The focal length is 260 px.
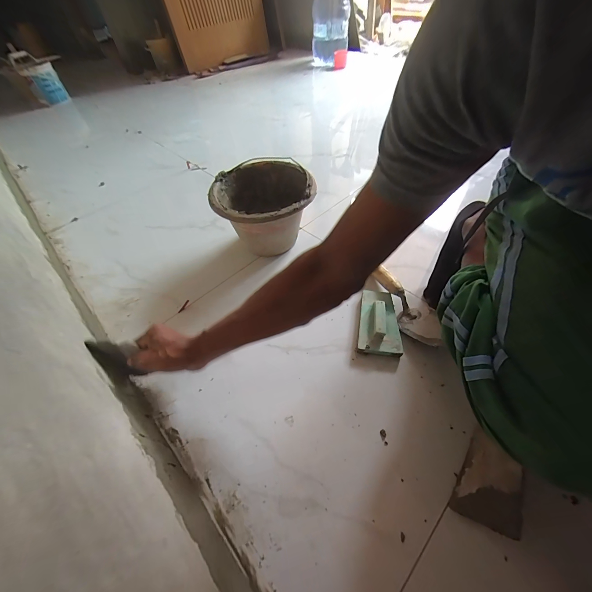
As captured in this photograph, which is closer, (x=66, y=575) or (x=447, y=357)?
(x=66, y=575)

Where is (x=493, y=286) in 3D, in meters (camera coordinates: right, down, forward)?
(0.245, -0.012, 0.326)

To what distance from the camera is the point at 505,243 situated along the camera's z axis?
36.3 cm

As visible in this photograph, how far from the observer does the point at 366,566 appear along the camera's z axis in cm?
34.2

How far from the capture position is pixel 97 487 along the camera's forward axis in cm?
22.9

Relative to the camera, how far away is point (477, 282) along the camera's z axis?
0.35 meters

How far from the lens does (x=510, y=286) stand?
30.7 centimetres

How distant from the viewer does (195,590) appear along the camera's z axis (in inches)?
9.59

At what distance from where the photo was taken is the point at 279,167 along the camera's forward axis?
2.269 feet

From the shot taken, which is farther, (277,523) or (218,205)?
(218,205)

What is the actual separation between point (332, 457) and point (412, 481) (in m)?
0.12

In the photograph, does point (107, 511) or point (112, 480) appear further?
point (112, 480)

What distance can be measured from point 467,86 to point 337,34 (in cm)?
271.7

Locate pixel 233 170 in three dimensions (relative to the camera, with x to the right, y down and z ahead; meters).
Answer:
(-0.161, -0.325, 0.681)

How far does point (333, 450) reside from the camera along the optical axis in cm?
42.7

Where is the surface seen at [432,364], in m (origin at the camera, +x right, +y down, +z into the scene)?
(0.259, 0.130, 0.498)

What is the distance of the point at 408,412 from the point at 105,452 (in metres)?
0.43

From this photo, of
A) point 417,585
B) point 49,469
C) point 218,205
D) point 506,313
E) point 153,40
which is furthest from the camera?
point 153,40

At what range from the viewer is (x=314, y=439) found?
1.434ft

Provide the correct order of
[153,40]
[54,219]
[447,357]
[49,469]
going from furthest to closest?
[153,40] → [54,219] → [447,357] → [49,469]

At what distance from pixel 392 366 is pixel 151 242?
2.427 feet

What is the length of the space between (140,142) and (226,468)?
1455mm

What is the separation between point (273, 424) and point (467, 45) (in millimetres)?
497
